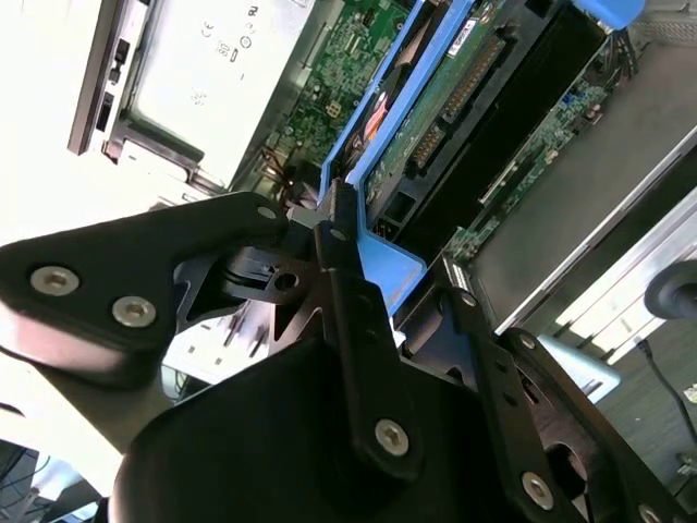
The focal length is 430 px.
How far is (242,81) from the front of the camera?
26.5 cm

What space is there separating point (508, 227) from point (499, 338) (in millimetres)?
347

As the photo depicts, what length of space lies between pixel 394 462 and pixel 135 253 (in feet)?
0.190

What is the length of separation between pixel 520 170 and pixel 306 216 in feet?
1.161

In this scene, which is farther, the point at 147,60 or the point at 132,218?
the point at 147,60

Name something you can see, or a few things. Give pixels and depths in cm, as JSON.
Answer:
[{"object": "disk", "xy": [457, 87], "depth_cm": 12.5}, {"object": "white sticker", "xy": [206, 67], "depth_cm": 26.1}]

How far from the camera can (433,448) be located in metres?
0.076

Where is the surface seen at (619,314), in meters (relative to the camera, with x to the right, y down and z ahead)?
(0.339, 0.070, 0.532)

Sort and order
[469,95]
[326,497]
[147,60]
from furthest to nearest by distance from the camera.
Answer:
[147,60]
[469,95]
[326,497]

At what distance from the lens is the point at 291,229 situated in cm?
12.0

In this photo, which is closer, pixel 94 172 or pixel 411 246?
pixel 411 246

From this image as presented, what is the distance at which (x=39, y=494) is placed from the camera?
6.797 ft

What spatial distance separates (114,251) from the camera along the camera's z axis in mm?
78

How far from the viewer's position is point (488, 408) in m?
0.084

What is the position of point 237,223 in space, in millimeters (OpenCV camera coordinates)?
(-26, -8, 102)

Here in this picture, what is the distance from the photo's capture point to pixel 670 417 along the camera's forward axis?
1.811 meters

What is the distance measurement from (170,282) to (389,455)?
4.8 cm

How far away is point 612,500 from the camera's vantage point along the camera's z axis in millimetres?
83
